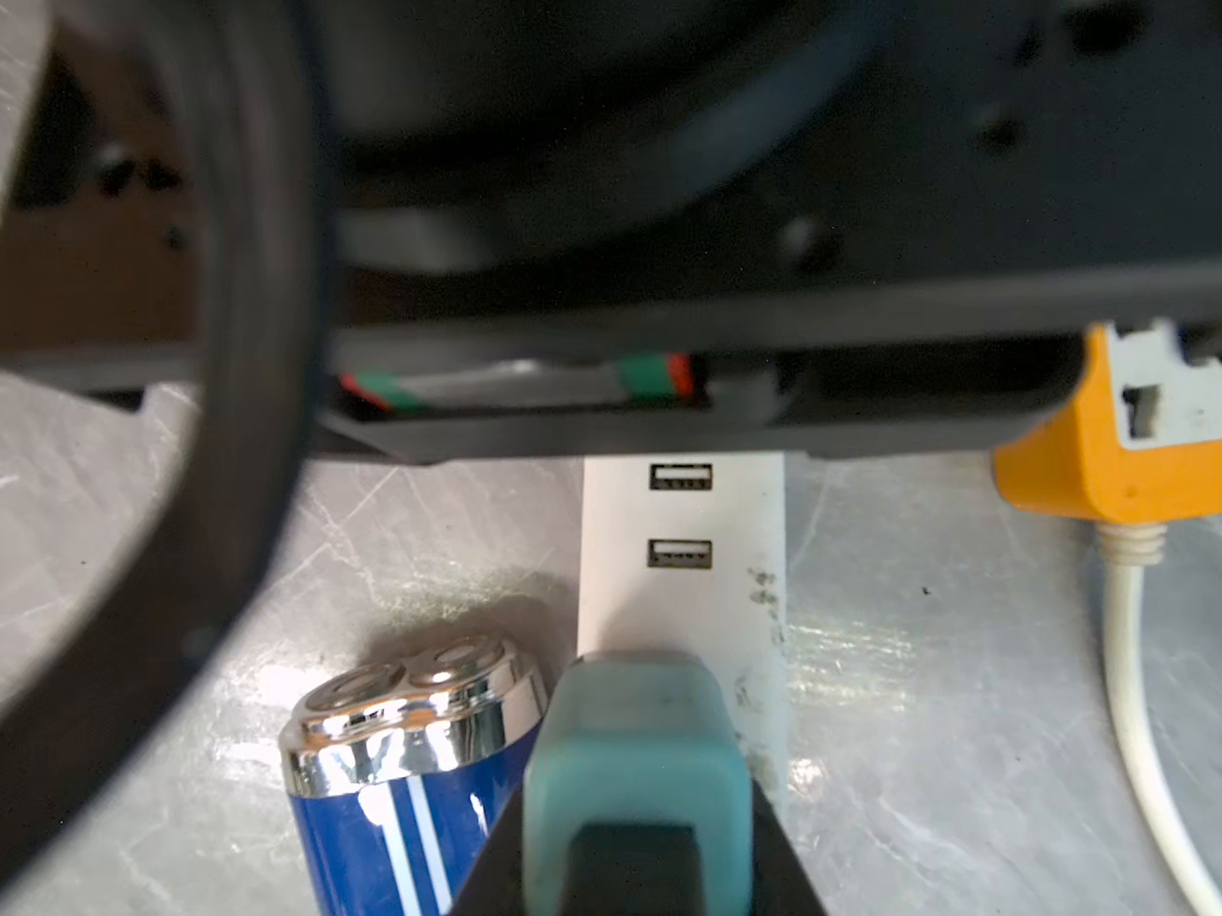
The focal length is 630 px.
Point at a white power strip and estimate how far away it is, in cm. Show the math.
Pixel: (681, 532)
Edge pixels: (577, 631), (785, 626)
Size in the image = √((785 − 577)² + (631 − 626)²) = 208 px
Actual size ≈ 4.1 cm
Distance from the camera = focal length × actual size ÷ size in the image = 630 × 4.1 ÷ 208 = 12.4 cm
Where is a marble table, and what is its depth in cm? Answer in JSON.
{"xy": [970, 784], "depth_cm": 16.0}
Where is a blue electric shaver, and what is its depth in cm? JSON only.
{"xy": [391, 812], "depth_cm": 12.5}
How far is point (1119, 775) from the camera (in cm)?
16.0
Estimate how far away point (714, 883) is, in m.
0.073
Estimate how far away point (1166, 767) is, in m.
0.160
